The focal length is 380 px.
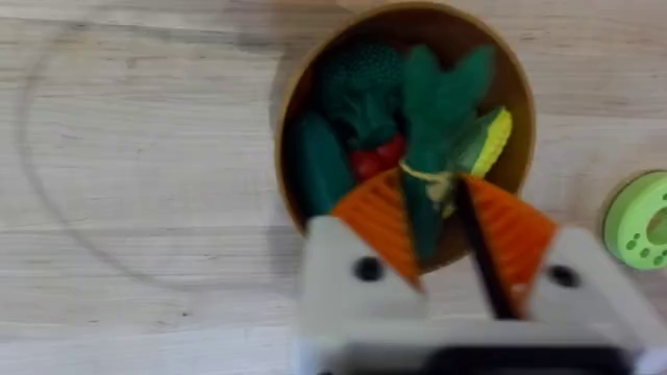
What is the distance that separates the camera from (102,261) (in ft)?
0.918

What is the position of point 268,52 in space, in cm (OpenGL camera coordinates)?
(-4.4, 9.9, -27.0)

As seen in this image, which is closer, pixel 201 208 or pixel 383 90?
pixel 383 90

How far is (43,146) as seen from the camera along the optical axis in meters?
0.259

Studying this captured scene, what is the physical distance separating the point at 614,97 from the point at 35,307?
48.7cm

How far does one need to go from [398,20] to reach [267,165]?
137mm

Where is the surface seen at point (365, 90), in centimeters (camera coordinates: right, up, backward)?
(2.0, 5.8, -21.7)

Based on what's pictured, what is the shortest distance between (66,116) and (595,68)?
15.95 inches

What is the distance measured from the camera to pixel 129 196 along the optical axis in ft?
0.899

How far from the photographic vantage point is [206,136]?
10.82 inches

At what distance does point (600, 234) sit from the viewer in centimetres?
34.5

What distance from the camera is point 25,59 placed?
24.8 cm

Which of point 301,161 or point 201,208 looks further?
point 201,208

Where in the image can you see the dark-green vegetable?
[419, 203]

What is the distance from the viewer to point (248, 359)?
1.027 ft

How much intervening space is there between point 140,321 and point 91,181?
0.112 metres

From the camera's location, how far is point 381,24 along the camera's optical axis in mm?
210

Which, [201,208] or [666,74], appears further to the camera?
[666,74]
